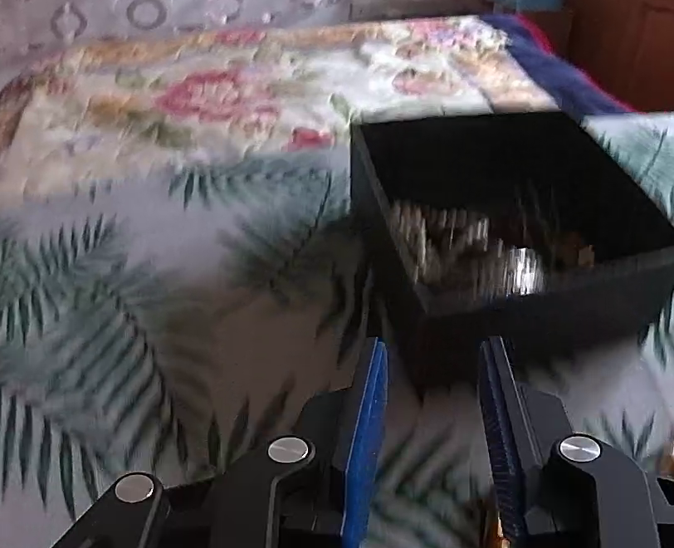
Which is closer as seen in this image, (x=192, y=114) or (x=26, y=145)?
(x=26, y=145)

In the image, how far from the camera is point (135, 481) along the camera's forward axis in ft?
0.254

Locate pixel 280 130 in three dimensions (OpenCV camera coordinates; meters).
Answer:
(-0.106, -0.253, 0.892)

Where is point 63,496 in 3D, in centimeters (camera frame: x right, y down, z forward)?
(-11.4, 9.0, 17.2)

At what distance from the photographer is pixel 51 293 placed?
24.8 centimetres

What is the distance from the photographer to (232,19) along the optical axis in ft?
5.995

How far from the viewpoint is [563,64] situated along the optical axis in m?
1.122

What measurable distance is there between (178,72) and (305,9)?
988 mm

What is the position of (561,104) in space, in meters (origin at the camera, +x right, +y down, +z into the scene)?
(0.484, -0.370, 0.993)

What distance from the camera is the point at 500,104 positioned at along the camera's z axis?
970 millimetres

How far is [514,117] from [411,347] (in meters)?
0.148

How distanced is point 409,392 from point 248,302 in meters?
0.087

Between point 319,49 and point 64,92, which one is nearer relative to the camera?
point 64,92

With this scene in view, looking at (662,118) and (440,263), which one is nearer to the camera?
(440,263)

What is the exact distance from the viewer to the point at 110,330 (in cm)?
23.1

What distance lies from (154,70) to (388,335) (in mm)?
1134

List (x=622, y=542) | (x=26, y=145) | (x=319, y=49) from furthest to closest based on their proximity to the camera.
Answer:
(x=319, y=49) → (x=26, y=145) → (x=622, y=542)

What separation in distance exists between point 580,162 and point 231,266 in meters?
0.195

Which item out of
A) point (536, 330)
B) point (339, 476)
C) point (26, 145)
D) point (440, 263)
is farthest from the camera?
point (26, 145)

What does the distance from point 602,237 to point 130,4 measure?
1991mm

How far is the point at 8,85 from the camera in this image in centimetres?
104.6

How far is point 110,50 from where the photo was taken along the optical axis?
3.762 feet

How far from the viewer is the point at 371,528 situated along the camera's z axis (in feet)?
0.543
